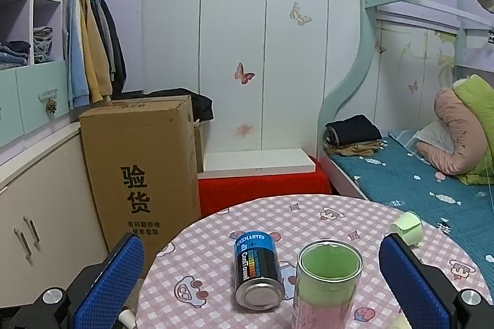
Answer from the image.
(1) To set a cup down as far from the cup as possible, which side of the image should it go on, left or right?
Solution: Left
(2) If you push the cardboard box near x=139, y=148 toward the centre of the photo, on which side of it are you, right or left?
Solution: Left
